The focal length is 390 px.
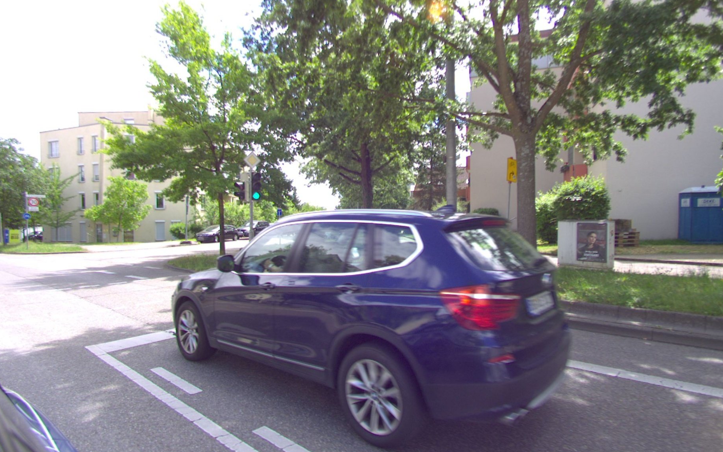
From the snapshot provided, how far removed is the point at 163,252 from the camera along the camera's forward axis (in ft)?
84.9

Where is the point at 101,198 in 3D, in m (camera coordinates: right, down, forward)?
(-25.85, -2.65, 38.63)

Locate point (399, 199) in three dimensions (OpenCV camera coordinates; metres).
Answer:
(7.58, -5.20, 79.08)

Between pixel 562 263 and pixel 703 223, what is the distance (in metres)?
17.8

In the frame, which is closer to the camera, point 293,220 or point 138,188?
point 138,188

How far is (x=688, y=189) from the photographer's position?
16.8 meters

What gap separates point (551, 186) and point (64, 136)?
158ft

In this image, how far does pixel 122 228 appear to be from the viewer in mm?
33984

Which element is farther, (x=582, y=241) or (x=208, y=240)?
(x=208, y=240)

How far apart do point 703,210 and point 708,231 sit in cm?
82

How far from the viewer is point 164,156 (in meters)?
16.0

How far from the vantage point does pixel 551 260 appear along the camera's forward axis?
2.13 m

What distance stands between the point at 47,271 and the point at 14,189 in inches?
751

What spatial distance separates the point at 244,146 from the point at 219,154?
2.91m

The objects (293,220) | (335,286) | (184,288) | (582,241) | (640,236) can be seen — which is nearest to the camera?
(582,241)

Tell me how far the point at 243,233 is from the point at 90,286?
26.4 m

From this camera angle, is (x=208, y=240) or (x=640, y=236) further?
(x=208, y=240)

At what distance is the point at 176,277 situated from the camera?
13.1 m

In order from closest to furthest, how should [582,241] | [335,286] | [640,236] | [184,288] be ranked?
[582,241]
[335,286]
[184,288]
[640,236]

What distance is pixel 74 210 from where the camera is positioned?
41777mm

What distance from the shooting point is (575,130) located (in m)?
11.4

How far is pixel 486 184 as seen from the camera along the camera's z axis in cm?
2746

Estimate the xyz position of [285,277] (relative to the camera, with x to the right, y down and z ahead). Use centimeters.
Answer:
(-213, 140, 1103)
